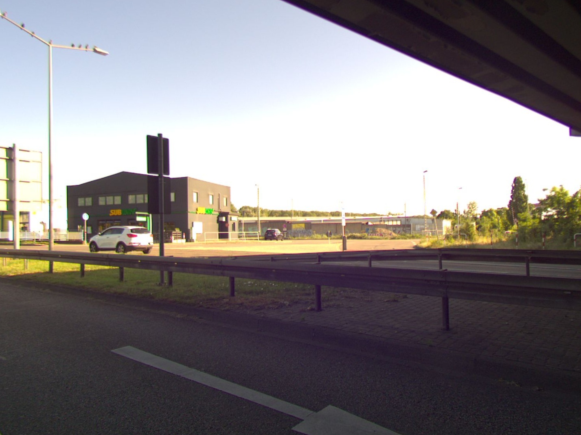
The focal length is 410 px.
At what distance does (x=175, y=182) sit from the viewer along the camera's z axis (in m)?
47.4

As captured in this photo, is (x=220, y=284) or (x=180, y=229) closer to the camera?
(x=220, y=284)

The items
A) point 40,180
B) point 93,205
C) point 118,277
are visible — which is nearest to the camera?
point 118,277

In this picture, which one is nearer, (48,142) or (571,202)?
(48,142)

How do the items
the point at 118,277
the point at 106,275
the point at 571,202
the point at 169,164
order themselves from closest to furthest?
the point at 169,164
the point at 118,277
the point at 106,275
the point at 571,202

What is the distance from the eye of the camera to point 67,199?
52.7m

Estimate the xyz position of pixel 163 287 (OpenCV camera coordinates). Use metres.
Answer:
(-2.72, 1.46, 8.77)

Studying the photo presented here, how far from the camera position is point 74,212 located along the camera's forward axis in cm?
5229

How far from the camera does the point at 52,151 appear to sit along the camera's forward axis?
18.3 metres

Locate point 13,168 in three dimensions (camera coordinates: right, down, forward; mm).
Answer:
(-13497, -2317, 20148)

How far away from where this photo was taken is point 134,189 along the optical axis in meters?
49.0

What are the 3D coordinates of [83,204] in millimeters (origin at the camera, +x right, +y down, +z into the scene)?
(-26008, -1616, 51721)

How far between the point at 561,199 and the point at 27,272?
169 ft

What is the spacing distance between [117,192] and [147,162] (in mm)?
44307

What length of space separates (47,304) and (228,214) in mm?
44839

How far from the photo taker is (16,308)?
800cm

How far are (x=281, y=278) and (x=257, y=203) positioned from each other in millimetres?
71127

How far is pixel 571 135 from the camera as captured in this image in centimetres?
2169

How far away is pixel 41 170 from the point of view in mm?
21211

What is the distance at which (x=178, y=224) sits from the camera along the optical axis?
47.1 meters

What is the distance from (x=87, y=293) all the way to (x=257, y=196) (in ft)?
224

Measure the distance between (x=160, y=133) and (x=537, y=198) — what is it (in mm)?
51358

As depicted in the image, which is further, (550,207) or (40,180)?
(550,207)
